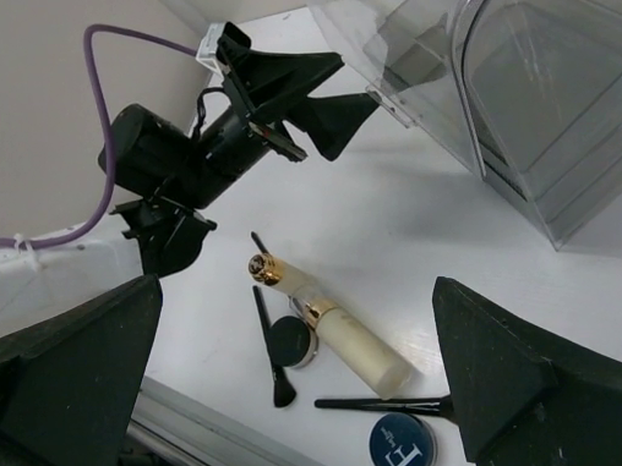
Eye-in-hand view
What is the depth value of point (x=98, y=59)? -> 33.8 inches
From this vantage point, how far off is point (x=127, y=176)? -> 16.6 inches
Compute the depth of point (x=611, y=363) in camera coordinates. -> 3.3 inches
